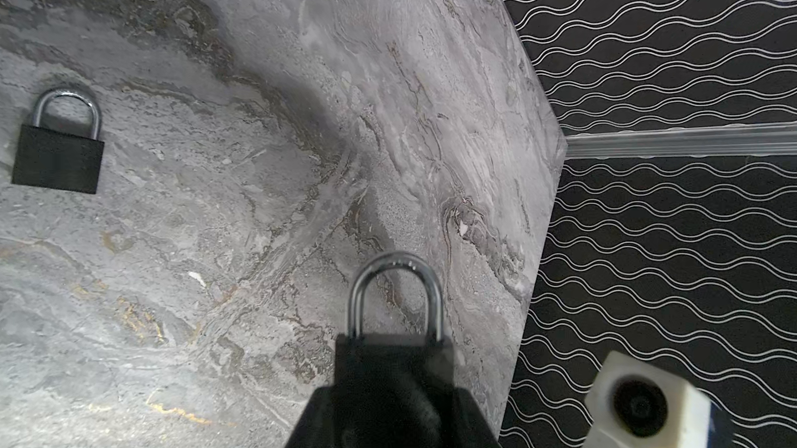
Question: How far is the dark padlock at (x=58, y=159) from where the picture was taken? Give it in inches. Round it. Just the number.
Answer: 7

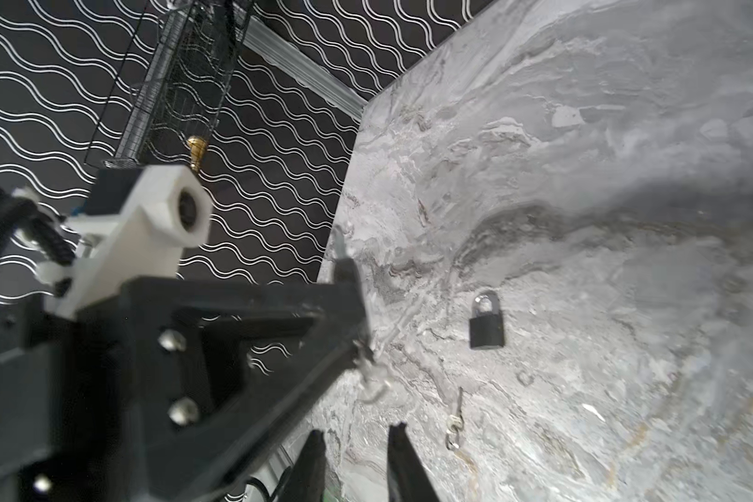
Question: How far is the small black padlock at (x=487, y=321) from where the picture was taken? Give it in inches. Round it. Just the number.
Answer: 11

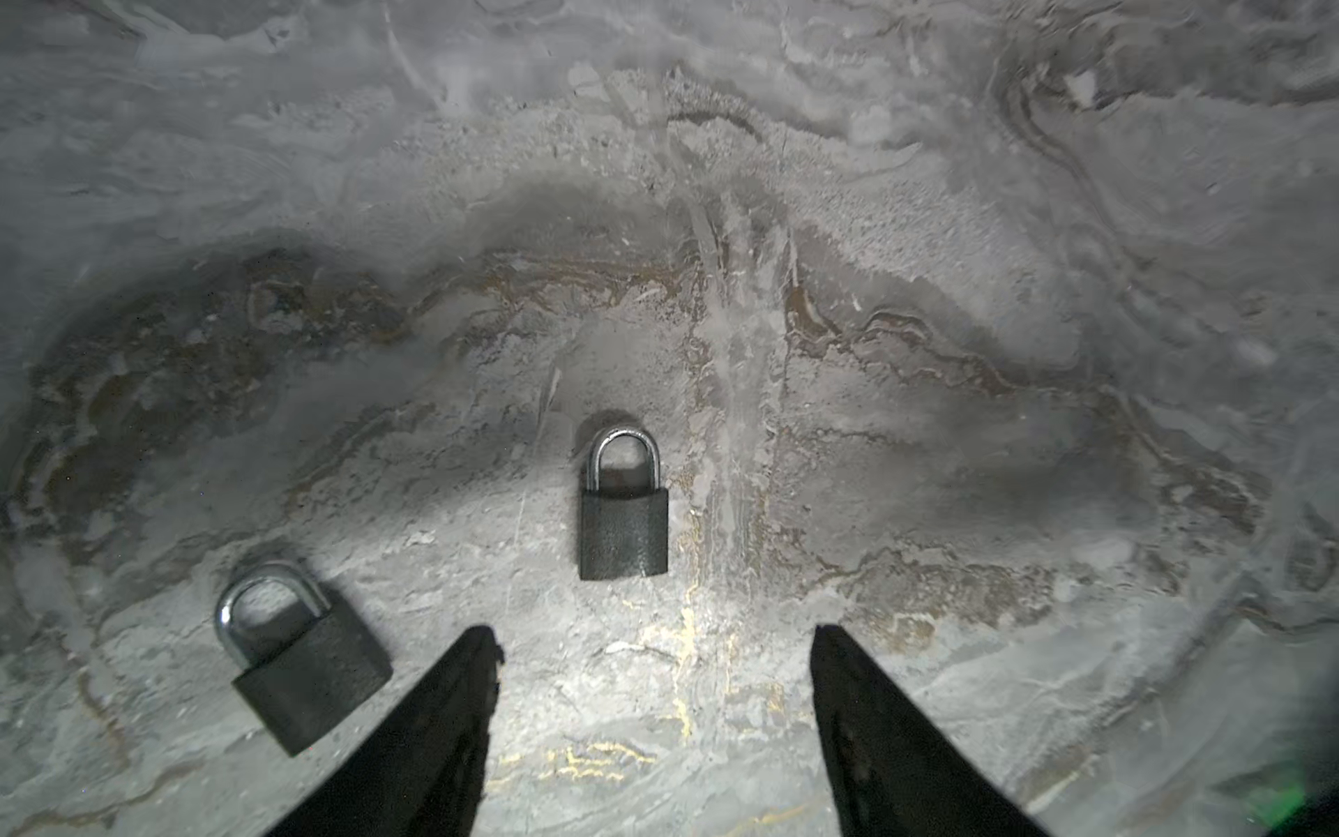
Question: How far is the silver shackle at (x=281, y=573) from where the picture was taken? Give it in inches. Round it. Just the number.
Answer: 6

